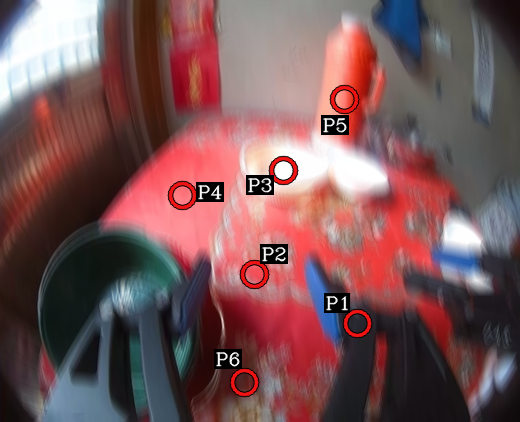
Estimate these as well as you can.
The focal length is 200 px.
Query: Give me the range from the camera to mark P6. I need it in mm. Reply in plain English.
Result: The picture puts mark P6 at a depth of 136 millimetres.
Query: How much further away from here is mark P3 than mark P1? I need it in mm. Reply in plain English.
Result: The range offset of mark P3 beyond mark P1 is 312 millimetres.
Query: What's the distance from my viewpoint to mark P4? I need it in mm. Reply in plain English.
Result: The camera is separated from mark P4 by 320 millimetres.
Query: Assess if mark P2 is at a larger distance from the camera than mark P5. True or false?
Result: false
